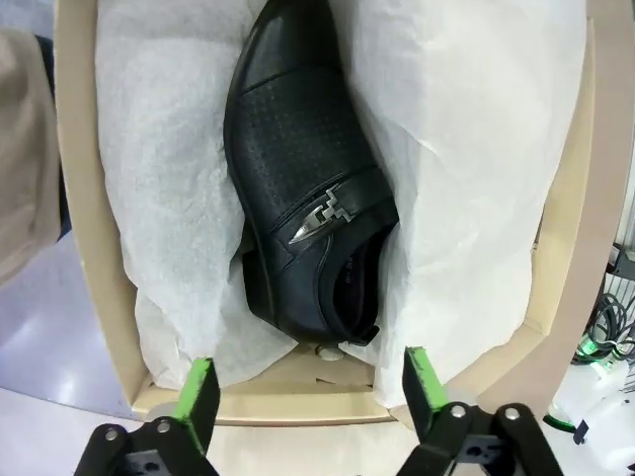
<question>Which object lies further away from the lens, the point at (62, 138) or the point at (180, 264)? Tell me briefly.</question>
<answer>The point at (180, 264) is further away.</answer>
<question>The point at (64, 396) or the point at (274, 159): which one is farther away from the camera? Tell me briefly.</question>
<answer>The point at (64, 396), it's more distant.</answer>
<question>From the camera, how far is the black leather shoe located at (301, 188)? Tell me briefly.</question>
<answer>Maybe 23 centimeters.</answer>
<question>What's the depth of the point at (427, 180) in this frame? Tell me briefly.</question>
<answer>Maybe 20 centimeters.</answer>
<question>Quick one: depth of the point at (133, 218)? Tell me briefly.</question>
<answer>About 22 centimeters from the camera.</answer>
